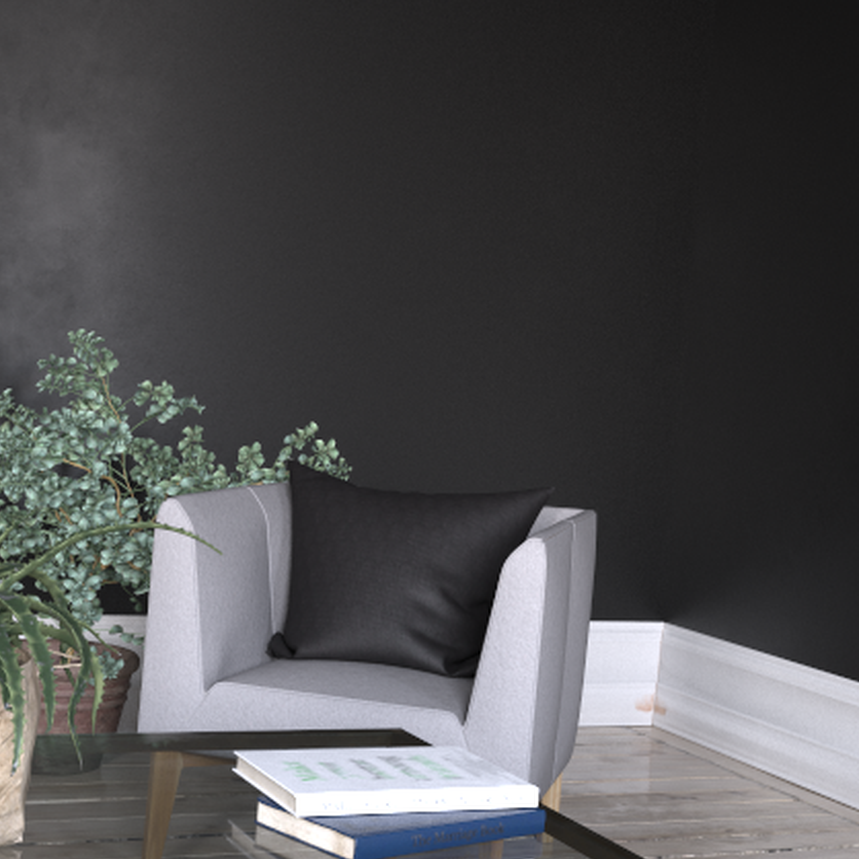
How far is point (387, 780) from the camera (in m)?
2.185
